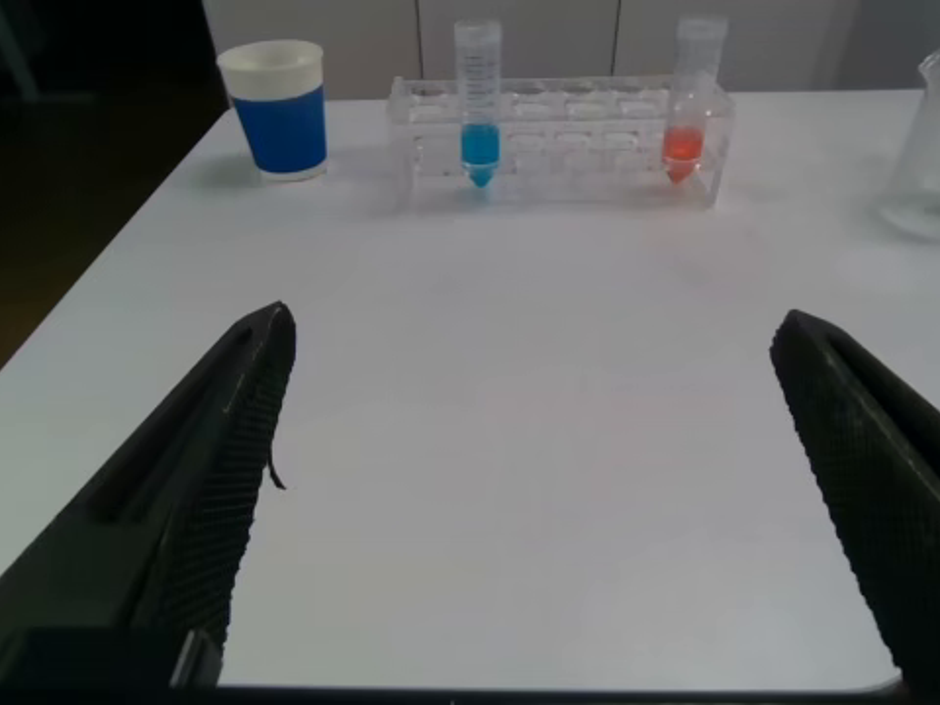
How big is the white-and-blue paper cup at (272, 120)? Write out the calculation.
Actual span: about 10.6 cm
Edge pixels: (269, 42), (275, 179)
Span in pixels = sqrt((275 - 269)^2 + (179 - 42)^2) = 137 px
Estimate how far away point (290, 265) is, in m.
0.417
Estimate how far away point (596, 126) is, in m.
0.438
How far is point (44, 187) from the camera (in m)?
2.272
